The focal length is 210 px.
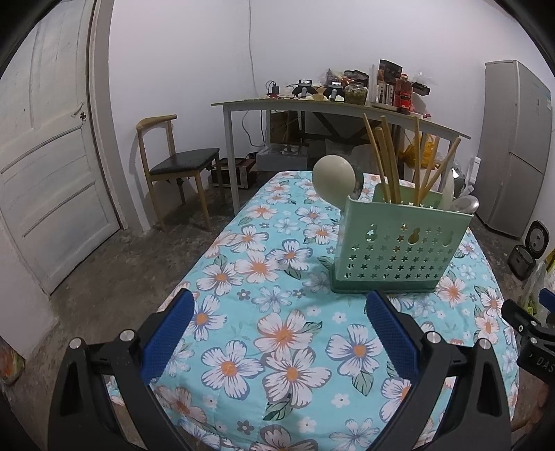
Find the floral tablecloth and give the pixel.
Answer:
(278,333)

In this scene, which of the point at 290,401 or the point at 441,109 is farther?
the point at 441,109

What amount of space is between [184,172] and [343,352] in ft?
3.548

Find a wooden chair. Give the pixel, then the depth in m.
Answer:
[173,163], 1.088 m

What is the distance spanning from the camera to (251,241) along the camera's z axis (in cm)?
36.8

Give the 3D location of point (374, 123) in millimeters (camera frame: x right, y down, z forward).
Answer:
(791, -907, 1455)

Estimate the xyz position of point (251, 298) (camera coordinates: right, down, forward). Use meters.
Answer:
(-0.035, 0.087, 0.277)

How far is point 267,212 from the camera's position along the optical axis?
0.447 metres

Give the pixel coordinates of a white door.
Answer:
(45,173)

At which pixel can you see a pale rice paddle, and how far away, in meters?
[333,180], 0.240 meters

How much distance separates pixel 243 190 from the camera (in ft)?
5.578

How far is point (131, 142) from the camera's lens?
0.968 meters

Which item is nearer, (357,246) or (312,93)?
(357,246)

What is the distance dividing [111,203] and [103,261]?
1.412 feet

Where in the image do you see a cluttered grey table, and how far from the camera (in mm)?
[330, 108], 765 mm

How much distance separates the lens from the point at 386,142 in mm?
163

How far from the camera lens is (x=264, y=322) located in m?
0.248

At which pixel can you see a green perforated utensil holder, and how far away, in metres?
[395, 250], 0.238 metres

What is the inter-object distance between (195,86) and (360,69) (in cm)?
150.5

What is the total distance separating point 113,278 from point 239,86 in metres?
1.983

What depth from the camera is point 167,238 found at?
1.195 m

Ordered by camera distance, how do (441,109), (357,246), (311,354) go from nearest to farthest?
(311,354), (357,246), (441,109)

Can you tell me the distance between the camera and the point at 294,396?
168 mm
